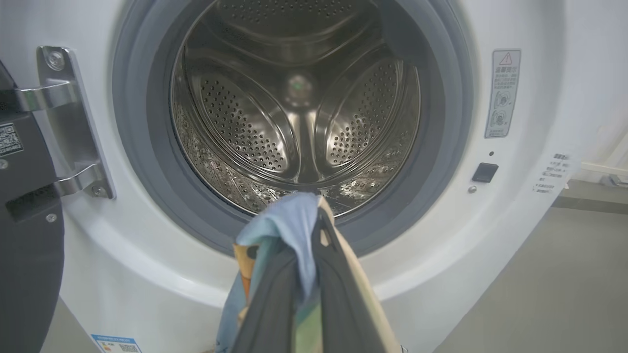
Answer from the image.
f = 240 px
Between pixel (x=102, y=206) and pixel (x=398, y=316), how far is it?
[A] 0.278 meters [B] 0.406 meters [C] 0.591 meters
=> B
distance from pixel (x=67, y=237) to pixel (x=92, y=280)?
[A] 0.109 meters [B] 0.070 meters [C] 0.263 meters [D] 0.169 meters
=> B
I need the actual distance from pixel (x=556, y=254) to pixel (x=387, y=289), not the on-screen one.
[A] 1.947 meters [B] 0.517 meters [C] 0.267 meters [D] 1.004 meters
=> D
the depth at pixel (x=545, y=172)?
[A] 0.527 meters [B] 2.487 meters [C] 1.145 meters [D] 0.243 meters
=> D
What's the distance from my viewpoint to pixel (x=556, y=254)?
[A] 1.738 meters [B] 0.444 meters [C] 0.878 meters [D] 0.224 meters
=> C
Relative to the camera, is pixel (x=67, y=237) farther off than pixel (x=398, y=316)?
[A] Yes [B] No
=> B
